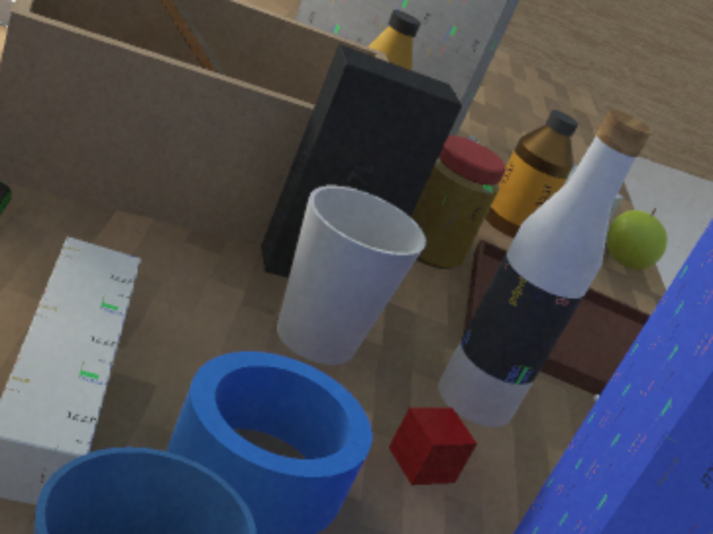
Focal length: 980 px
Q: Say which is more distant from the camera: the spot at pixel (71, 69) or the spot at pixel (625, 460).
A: Of the two, the spot at pixel (71, 69) and the spot at pixel (625, 460), the farther is the spot at pixel (71, 69).
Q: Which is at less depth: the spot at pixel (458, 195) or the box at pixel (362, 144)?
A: Of the spot at pixel (458, 195) and the box at pixel (362, 144), the one in front from the camera's view is the box at pixel (362, 144).
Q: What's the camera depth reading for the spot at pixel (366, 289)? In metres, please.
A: From where the picture was taken, the spot at pixel (366, 289) is about 0.638 metres away.
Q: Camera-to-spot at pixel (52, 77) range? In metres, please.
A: Relative to the camera, the spot at pixel (52, 77) sits at a depth of 0.690 metres.
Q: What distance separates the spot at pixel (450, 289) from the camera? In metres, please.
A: The spot at pixel (450, 289) sits 0.845 metres from the camera.
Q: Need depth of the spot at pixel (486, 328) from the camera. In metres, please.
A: The distance from the camera to the spot at pixel (486, 328) is 0.660 metres.
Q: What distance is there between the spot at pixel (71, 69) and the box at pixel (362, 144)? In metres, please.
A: The spot at pixel (71, 69) and the box at pixel (362, 144) sit about 0.197 metres from each other.
